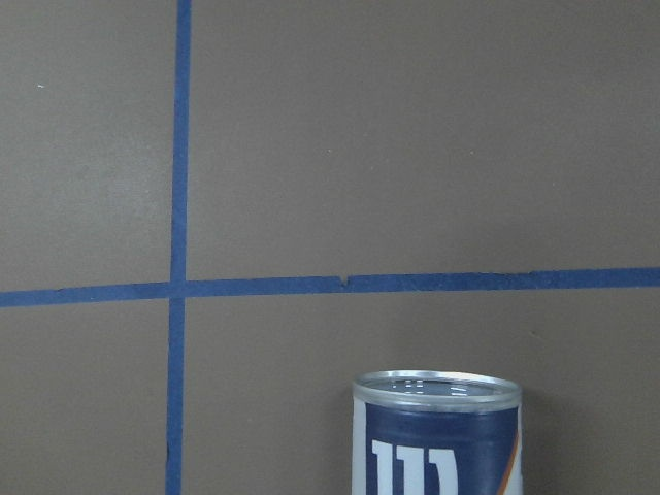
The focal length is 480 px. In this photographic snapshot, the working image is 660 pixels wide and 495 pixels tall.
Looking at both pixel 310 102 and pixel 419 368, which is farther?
pixel 310 102

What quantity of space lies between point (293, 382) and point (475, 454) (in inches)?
4.65

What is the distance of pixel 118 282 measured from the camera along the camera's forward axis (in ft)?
0.997

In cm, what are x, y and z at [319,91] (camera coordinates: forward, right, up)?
(29.6, -0.7, 9.8)

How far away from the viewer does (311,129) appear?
29.4 centimetres

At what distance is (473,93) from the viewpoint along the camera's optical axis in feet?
0.914

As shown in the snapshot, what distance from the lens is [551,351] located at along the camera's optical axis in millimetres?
255

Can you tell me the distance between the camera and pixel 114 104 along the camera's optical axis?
1.050 feet

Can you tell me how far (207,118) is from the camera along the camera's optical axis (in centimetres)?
30.7

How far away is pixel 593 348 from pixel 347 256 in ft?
0.460

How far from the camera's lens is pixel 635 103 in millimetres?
262

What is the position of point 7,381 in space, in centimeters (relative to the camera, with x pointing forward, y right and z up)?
(30.9, -20.9, -8.5)

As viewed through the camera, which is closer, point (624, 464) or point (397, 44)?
point (624, 464)

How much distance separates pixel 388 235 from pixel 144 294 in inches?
6.12

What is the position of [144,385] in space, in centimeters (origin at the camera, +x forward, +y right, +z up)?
(29.2, -11.3, -8.3)

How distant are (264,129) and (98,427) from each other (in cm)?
21.1

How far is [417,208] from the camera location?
0.906 feet

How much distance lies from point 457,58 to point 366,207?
0.340 ft

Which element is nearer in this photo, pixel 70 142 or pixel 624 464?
pixel 624 464

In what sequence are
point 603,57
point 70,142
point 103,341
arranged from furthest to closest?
point 70,142 → point 103,341 → point 603,57

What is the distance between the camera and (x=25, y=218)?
32.1 cm

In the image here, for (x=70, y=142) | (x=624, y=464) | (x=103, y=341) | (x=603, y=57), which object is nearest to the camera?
(x=624, y=464)

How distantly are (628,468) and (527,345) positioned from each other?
76 millimetres
